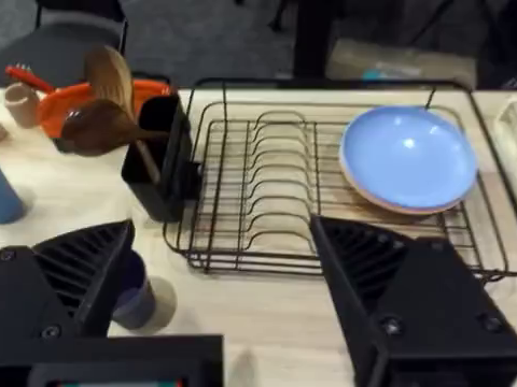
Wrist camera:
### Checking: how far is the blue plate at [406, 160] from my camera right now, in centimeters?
Roughly 56.5 cm.

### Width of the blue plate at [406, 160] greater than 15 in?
Nope.

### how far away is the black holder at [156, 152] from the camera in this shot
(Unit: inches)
Roughly 21.4 in.

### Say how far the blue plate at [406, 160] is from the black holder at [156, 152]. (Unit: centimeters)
Roughly 35.6 cm.

